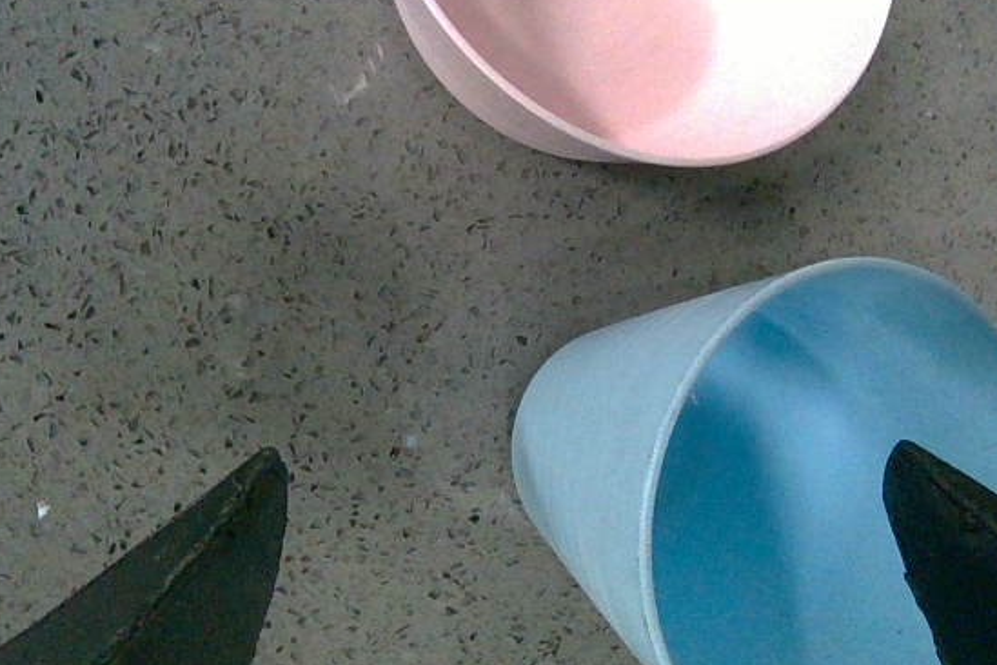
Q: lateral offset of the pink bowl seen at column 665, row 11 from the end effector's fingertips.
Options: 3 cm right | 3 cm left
3 cm right
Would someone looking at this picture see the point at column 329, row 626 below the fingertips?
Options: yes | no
yes
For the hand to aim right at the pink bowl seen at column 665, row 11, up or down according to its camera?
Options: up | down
up
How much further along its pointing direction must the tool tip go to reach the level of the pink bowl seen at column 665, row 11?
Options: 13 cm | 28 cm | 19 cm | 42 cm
13 cm
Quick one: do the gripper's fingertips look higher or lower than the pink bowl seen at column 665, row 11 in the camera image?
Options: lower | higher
lower
